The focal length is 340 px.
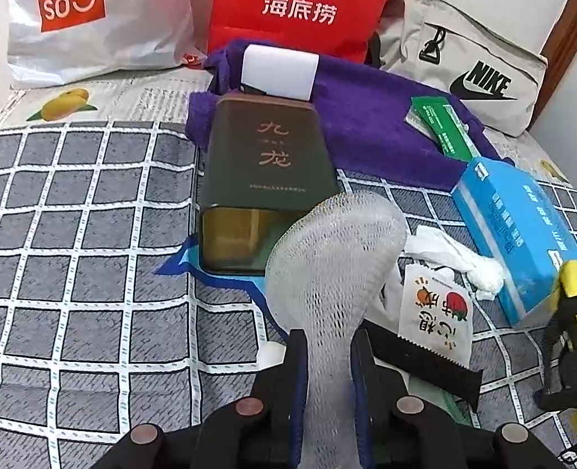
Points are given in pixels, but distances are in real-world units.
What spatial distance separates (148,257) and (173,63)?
291 mm

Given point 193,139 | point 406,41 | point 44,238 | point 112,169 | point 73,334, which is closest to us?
point 73,334

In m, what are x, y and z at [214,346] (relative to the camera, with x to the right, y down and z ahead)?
(-0.042, 0.061, 0.181)

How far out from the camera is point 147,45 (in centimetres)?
33.5

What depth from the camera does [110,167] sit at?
24.4 cm

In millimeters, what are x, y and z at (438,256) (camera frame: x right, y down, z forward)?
(116, 16, 247)

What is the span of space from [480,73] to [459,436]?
1.785ft

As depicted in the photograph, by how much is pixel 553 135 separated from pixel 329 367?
84.8cm

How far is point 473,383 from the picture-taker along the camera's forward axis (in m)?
0.166

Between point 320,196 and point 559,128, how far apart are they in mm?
771

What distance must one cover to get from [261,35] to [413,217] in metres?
0.321

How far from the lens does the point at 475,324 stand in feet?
0.723

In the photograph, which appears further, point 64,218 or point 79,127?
point 79,127

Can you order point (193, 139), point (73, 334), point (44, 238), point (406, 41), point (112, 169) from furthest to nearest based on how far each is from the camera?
point (406, 41)
point (193, 139)
point (112, 169)
point (44, 238)
point (73, 334)

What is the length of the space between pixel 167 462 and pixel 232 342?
0.393 feet

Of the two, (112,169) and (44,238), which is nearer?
(44,238)

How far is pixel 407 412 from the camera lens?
0.071 m

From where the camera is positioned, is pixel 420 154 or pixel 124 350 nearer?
pixel 124 350

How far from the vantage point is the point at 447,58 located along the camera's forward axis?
16.77 inches

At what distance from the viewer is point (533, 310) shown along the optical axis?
0.669 ft

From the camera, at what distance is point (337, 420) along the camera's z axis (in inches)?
3.98

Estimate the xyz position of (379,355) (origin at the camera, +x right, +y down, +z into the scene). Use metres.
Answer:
(0.052, 0.070, 0.184)

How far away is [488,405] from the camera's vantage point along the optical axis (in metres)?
0.179
